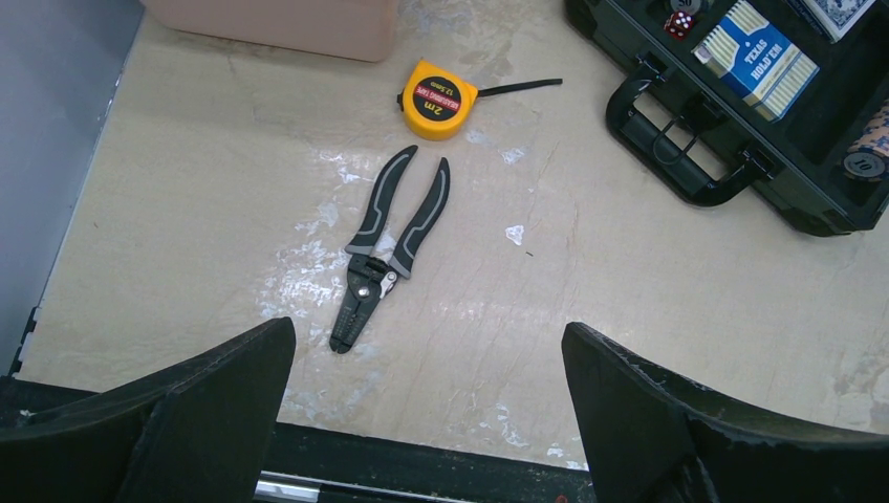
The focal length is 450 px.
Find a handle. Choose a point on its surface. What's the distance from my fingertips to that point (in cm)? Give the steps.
Where the fingertips would meet: pixel (427, 328), depth ~ 14.8 cm
Handle: pixel (420, 224), depth ~ 36.4 cm
Ahead = object depth - fingertip depth = 36.4 - 14.8 = 21.6 cm
Right of the fingertips ~ -1.6 cm
Down from the fingertips ~ -4.7 cm
Straight-line distance = sqrt(ahead**2 + right**2 + down**2) = sqrt(21.6**2 + (-1.6)**2 + (-4.7)**2) = 22.2 cm
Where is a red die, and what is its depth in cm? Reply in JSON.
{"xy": [680, 21], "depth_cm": 38.7}
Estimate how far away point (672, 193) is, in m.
0.412
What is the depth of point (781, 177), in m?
0.383
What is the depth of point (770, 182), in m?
0.396
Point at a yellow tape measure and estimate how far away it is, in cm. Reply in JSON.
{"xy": [436, 99], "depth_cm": 37.3}
